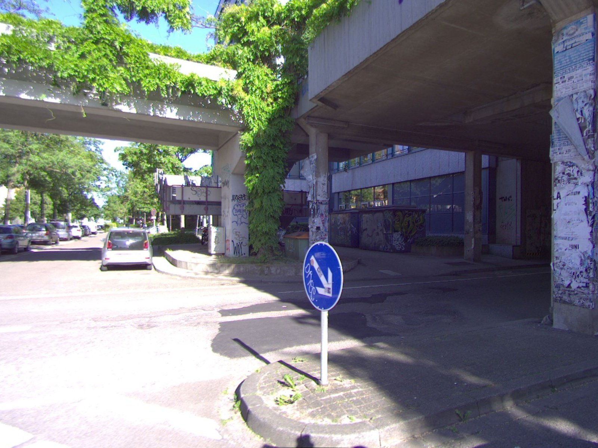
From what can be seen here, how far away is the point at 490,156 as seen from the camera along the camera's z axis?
17.8 m

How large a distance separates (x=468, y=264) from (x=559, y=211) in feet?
31.7

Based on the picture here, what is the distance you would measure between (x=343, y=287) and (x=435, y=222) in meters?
13.8

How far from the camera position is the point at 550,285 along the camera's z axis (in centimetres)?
518

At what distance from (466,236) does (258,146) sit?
9721 millimetres

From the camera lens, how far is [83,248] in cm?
2290

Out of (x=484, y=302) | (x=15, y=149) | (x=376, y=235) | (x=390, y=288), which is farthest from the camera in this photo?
(x=15, y=149)

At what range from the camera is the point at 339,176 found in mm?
31072

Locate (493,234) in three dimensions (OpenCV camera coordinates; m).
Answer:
(9.80, 0.51, 18.13)

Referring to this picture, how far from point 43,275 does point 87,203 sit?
61.0 m

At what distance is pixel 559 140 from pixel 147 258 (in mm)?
12437

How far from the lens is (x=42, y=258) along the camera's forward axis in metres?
16.1

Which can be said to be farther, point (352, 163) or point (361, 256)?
point (352, 163)

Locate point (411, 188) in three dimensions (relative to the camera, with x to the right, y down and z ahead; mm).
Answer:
(7110, -2167, 22999)

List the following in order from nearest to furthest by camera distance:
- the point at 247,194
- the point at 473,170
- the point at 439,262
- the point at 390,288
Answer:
1. the point at 390,288
2. the point at 247,194
3. the point at 439,262
4. the point at 473,170

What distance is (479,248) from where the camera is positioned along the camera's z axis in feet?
58.2

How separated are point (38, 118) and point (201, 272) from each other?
8108 mm

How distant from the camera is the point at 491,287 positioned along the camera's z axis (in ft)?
30.4

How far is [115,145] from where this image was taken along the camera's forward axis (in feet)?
89.4

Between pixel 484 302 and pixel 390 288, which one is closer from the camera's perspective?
pixel 484 302

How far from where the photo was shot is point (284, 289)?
912 centimetres

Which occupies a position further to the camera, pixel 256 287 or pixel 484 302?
pixel 256 287

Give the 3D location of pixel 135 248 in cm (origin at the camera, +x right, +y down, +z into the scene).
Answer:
(-568, 82, 1310)
